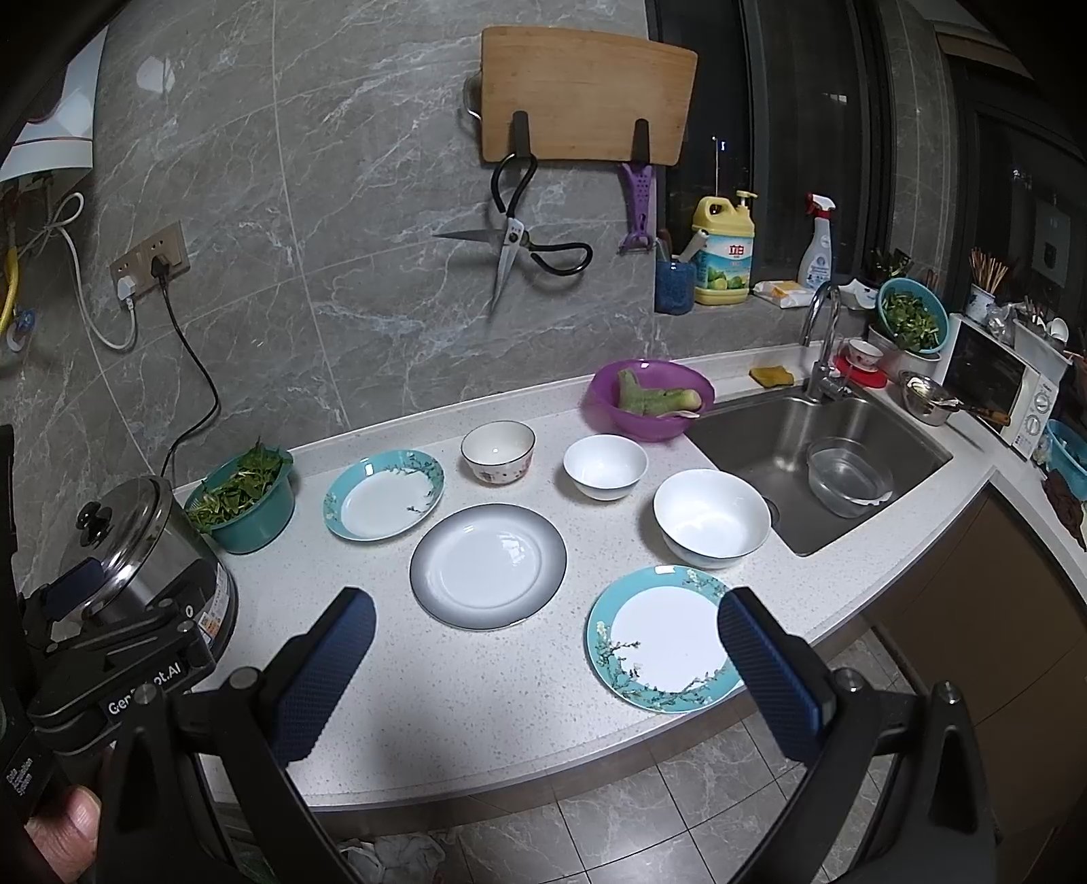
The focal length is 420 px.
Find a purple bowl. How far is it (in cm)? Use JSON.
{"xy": [648, 426], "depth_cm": 70.5}
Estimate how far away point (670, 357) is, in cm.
91.3
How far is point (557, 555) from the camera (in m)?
0.545
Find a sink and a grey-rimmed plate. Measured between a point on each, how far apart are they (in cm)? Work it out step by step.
Sink: pixel (753, 445), depth: about 83.3 cm
Grey-rimmed plate: pixel (488, 566), depth: about 54.0 cm
Gap in the image plane: about 56.5 cm
Depth gap = 83.3 - 54.0 = 29.3 cm
Straight-line distance = sqrt(gap in the image plane^2 + depth gap^2) = sqrt(56.5^2 + 29.3^2) = 63.6 cm
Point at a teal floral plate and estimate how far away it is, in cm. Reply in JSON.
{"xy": [383, 492], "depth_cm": 66.3}
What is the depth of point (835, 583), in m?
0.477
